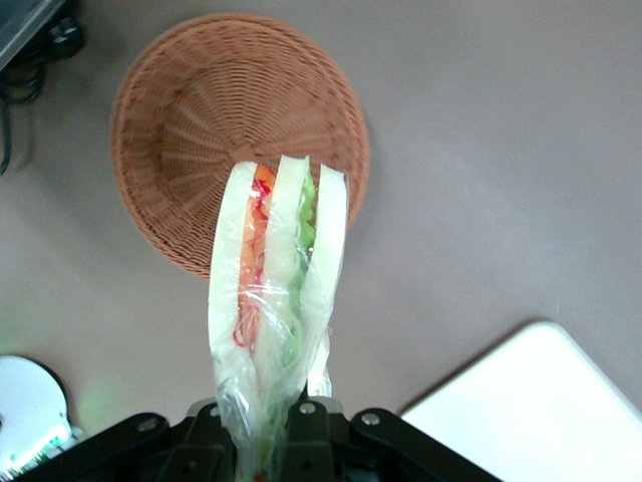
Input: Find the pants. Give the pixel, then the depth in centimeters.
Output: I don't see the pants anywhere in the frame.
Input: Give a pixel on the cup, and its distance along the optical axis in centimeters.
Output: No cup in view, so I can't say.
Input: what is distance of the sandwich to the camera
A rough figure will do.
Output: 12 centimeters
Input: Give a pixel on the basket, and its distance along the optical axis in centimeters.
Output: (192, 110), 46 centimeters
Input: how far is it the surface at (358, 340) to the surface at (618, 95)
A rough figure will do.
Output: 41 centimeters
